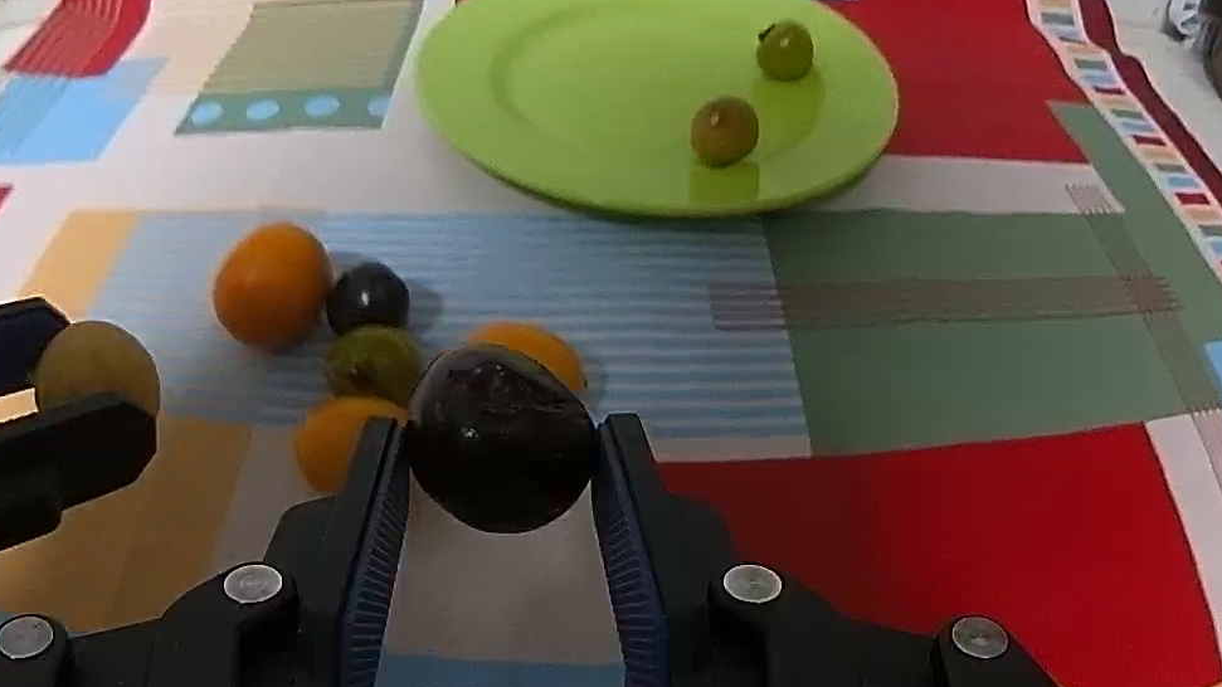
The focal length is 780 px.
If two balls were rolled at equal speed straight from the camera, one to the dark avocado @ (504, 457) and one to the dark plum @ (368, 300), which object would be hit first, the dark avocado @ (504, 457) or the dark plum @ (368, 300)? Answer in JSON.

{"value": "the dark avocado"}

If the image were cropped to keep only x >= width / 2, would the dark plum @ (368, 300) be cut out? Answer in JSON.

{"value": "yes"}

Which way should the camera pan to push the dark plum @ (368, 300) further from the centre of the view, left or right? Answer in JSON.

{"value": "right"}

